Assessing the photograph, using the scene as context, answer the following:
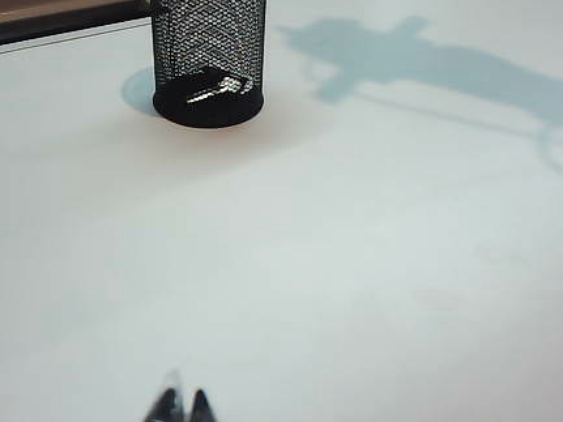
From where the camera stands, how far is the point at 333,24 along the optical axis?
0.572 metres

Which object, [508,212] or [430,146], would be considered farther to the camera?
[430,146]

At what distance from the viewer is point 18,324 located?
0.266 metres

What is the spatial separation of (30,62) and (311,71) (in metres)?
0.234

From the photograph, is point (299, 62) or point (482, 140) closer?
point (482, 140)

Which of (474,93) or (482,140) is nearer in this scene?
(482,140)

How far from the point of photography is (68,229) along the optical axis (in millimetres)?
318

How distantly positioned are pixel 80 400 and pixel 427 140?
0.279 meters

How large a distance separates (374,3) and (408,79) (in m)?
0.180

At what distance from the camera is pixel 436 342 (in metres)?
0.275

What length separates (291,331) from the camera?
0.274 meters

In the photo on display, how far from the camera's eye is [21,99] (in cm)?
42.8

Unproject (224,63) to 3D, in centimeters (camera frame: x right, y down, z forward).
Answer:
(-3.9, -9.9, 39.2)

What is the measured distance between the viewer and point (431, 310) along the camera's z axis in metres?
0.290

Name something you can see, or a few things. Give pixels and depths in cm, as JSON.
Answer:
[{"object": "keys", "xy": [217, 90], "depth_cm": 40.1}, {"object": "basket", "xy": [205, 38], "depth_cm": 37.8}]

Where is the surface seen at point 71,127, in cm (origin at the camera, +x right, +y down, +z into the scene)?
(-14.6, -5.8, 40.1)

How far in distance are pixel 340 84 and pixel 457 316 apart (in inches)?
9.46

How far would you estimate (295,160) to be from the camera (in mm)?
383
